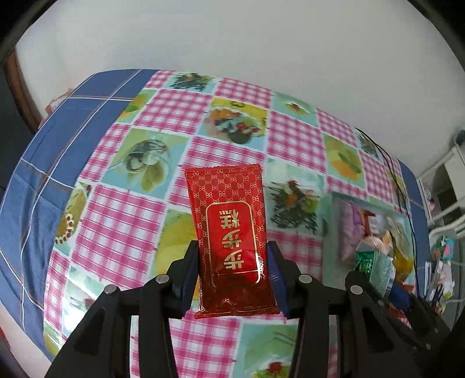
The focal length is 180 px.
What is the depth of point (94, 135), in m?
0.250
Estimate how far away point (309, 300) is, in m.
0.062
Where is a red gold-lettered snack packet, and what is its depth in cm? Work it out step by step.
Pixel: (226, 196)
Endpoints: (198, 243), (266, 238)
Apparent span = √((266 - 198)² + (243 - 238)²) = 68 px
Physical span ≈ 4.7 cm
Depth = focal length · physical span / apparent span = 180 · 4.7 / 68 = 12.4 cm
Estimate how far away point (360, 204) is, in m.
0.261
